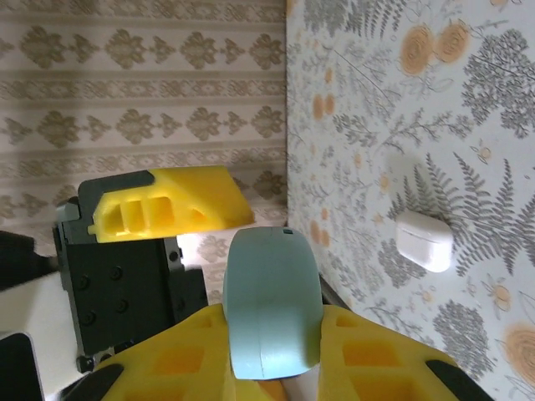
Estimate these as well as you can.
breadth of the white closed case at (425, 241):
51mm.
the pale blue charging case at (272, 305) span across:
25mm.
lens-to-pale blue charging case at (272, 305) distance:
81mm.
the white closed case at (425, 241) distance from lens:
269mm.
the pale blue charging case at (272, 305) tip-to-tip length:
42mm.
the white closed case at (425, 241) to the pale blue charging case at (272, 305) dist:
228mm.
